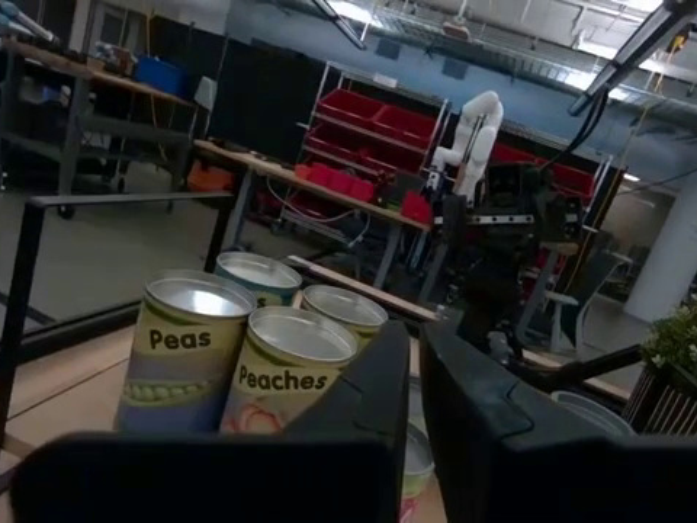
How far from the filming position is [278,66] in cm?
380.1

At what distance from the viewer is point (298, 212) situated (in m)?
3.473

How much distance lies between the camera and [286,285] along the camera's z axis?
39.2 cm

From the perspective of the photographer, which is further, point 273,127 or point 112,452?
point 273,127

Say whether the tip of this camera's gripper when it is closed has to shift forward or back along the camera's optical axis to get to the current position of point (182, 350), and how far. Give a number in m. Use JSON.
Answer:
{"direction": "forward", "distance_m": 0.191}

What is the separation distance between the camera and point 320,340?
0.295 metres

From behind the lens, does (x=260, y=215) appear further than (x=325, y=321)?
Yes

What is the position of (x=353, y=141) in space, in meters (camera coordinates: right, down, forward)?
(0.045, -0.950, 3.749)

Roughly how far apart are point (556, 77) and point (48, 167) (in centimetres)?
436.2

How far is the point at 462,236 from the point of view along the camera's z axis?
1.947 feet

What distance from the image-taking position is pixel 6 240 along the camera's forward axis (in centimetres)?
258.8

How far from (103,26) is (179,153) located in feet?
5.826

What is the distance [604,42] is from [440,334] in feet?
15.660

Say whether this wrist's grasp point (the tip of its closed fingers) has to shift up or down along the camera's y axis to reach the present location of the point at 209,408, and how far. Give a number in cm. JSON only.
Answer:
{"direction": "down", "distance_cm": 8.1}

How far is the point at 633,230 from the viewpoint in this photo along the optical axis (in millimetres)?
4251

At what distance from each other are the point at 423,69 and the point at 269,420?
492.7cm

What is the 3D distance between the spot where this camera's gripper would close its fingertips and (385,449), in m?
0.076

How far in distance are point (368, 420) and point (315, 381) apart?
0.755 ft

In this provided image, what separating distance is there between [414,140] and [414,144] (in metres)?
0.036

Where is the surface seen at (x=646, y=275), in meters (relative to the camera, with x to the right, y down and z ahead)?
(2.796, 0.130, 4.218)

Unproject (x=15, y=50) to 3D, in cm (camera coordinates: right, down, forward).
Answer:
(-204.1, -129.6, 299.5)

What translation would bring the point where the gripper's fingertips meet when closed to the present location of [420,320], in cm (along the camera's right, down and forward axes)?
(11.2, 8.5, 72.3)

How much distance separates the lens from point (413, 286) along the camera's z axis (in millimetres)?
3343

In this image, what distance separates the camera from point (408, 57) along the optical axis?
471.8cm

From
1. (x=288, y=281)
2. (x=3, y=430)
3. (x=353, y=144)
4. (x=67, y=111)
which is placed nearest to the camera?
(x=3, y=430)

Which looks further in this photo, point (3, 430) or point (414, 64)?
point (414, 64)

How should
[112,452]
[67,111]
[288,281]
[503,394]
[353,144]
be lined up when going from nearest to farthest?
[112,452]
[503,394]
[288,281]
[67,111]
[353,144]
